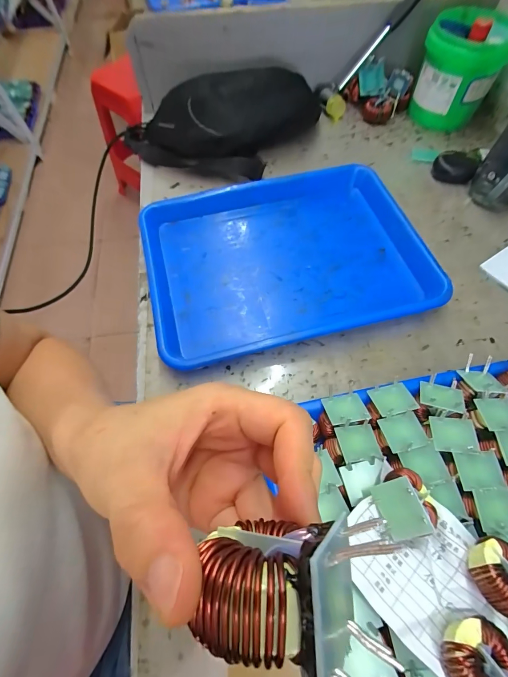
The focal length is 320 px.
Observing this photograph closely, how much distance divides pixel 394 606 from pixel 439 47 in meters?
0.674

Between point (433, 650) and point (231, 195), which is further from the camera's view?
point (231, 195)

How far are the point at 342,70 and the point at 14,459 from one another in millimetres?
707

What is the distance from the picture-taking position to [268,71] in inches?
19.83

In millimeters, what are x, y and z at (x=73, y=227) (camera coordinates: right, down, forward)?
(-916, -566, 1608)

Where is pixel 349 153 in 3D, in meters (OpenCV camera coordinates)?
(0.156, -0.302, 0.517)

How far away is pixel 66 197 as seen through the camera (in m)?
1.739

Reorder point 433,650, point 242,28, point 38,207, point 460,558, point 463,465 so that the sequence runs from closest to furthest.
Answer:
point 433,650
point 460,558
point 463,465
point 242,28
point 38,207

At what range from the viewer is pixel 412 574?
21.3 centimetres

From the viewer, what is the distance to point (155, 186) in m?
0.507

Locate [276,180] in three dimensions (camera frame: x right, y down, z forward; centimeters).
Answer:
(3.0, -21.9, 43.8)

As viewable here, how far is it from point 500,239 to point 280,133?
36.0 cm

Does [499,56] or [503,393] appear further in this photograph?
[499,56]

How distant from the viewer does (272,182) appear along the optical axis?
0.437 meters

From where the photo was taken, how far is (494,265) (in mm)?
395

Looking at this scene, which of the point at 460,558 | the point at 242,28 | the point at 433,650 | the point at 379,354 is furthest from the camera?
the point at 242,28

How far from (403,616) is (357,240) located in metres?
0.378

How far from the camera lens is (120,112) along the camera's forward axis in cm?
124.4

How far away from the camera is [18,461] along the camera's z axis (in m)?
0.171

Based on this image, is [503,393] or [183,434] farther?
[503,393]

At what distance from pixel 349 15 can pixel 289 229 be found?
1.156ft

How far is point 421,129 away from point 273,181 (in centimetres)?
29.8

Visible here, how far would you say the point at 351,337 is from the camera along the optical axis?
0.358 metres
